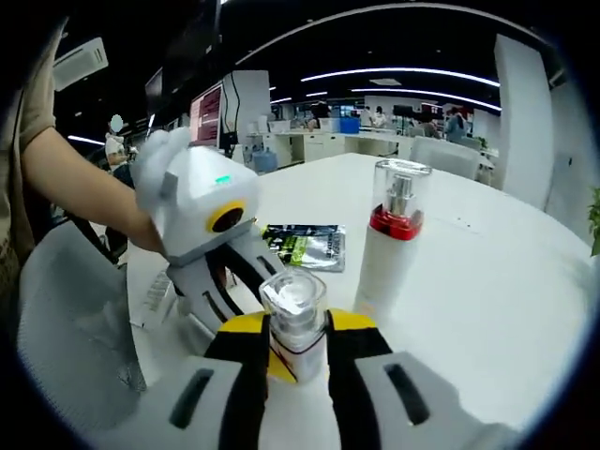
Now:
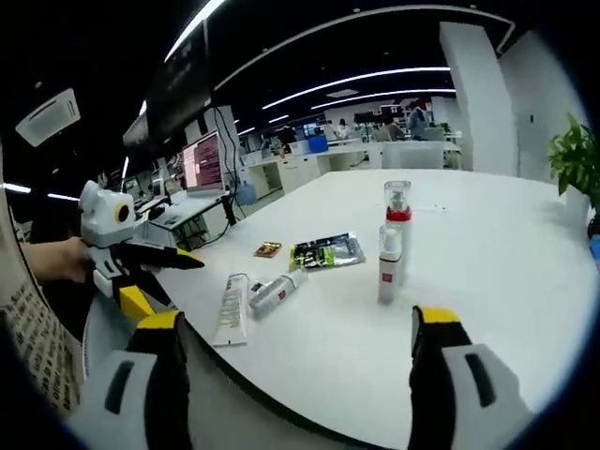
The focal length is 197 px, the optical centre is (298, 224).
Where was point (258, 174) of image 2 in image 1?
[283, 144]
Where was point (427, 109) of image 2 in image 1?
[468, 119]
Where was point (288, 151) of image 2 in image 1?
[317, 126]
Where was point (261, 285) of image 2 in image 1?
hidden
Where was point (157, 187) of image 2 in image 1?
hidden
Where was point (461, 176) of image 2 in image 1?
[493, 195]
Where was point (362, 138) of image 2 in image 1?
[397, 131]
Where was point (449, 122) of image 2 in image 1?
[487, 138]
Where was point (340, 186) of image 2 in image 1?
[355, 169]
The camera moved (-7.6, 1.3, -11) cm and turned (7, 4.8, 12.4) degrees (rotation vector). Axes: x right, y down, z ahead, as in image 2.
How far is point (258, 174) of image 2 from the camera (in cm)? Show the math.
Same point in image 1: (283, 144)
Lens distortion: small
Without the rotation = (283, 144) rotated by (-7, -4.8, -12.4) degrees = (253, 176)
Shift in x = 253 - 258 = -5 px, too small to triangulate
Depth ≈ 386.3 cm
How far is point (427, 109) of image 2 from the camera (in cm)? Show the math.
Same point in image 1: (468, 119)
Lens distortion: too large to triangulate
Depth ≈ 381.8 cm
